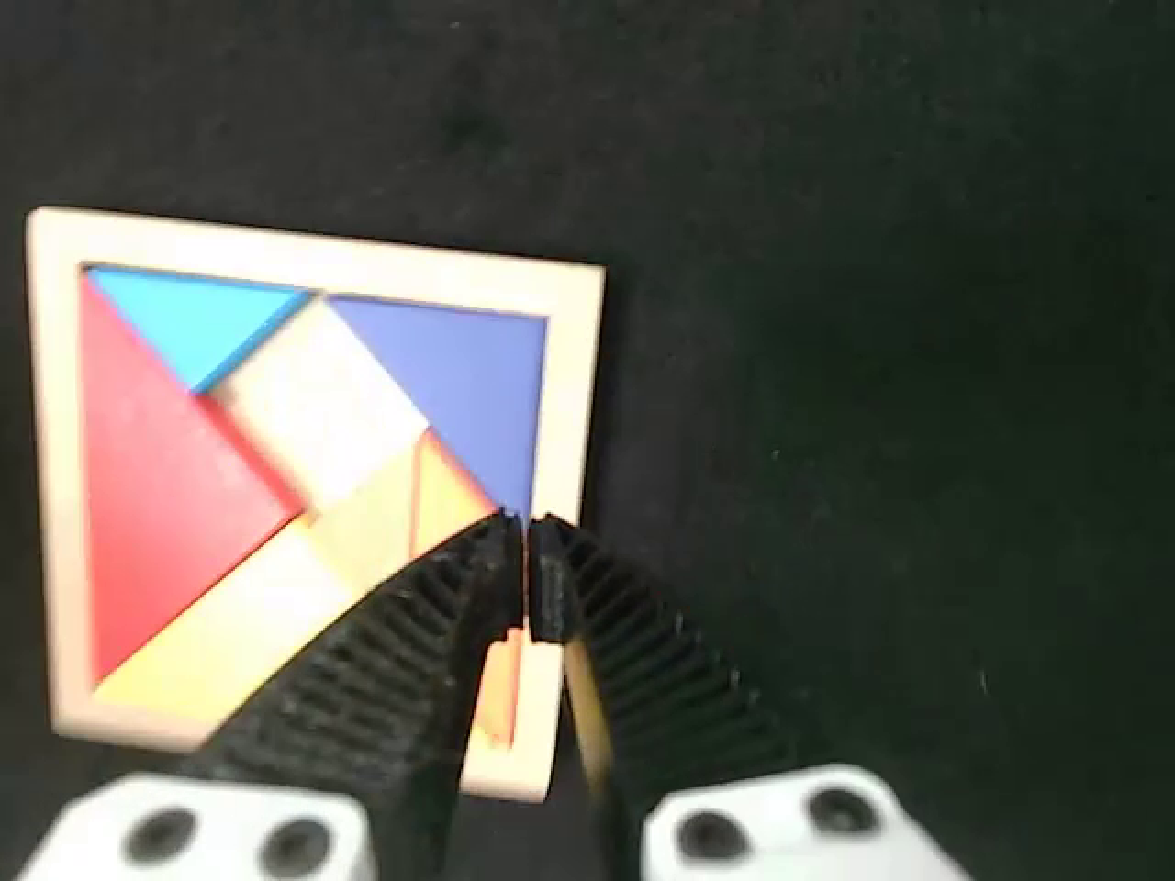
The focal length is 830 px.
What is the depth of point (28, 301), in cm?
18.6
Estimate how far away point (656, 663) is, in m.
0.098
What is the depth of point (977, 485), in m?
0.183
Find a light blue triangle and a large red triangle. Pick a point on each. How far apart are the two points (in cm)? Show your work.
Light blue triangle: pixel (202, 322), depth ≈ 18.0 cm
Large red triangle: pixel (186, 500), depth ≈ 18.8 cm
Offset across the image ≈ 4.0 cm
Depth offset = 18.8 - 18.0 = 0.8 cm
Straight-line distance = √(offset across the image² + depth offset²) = √(4.0² + 0.8²) = 4.1 cm
